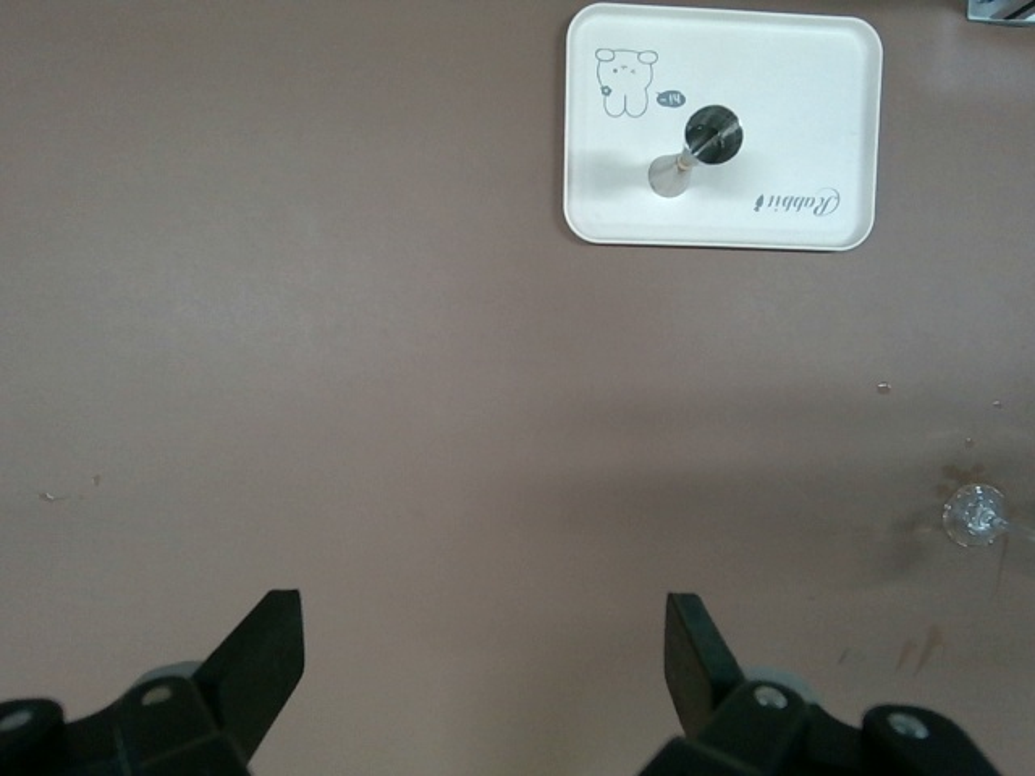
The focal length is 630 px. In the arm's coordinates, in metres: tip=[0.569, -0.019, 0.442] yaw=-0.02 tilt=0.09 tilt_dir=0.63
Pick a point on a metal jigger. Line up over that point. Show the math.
Metal jigger: at (713, 136)
Going straight down, the gripper lands at: (481, 443)
Error right in the picture ≈ 0.187 m
Error up in the picture ≈ 0.250 m
Picture right, in the arm's axes = (cos(yaw), sin(yaw)) = (cos(-0.02), sin(-0.02)) = (1.000, -0.020)
Picture up, in the arm's axes = (-sin(yaw), cos(yaw)) = (0.020, 1.000)
Move = error right · picture right + error up · picture up = 0.187 · (1.000, -0.020) + 0.250 · (0.020, 1.000) = (0.192, 0.246) m
Target = tip + move = (0.569, -0.019) + (0.192, 0.246) = (0.761, 0.227) m
Length of the move = √(0.192² + 0.246²) = 0.312 m
Lined up before moving (within 0.02 m)? 0.312 ≥ 0.02, so no
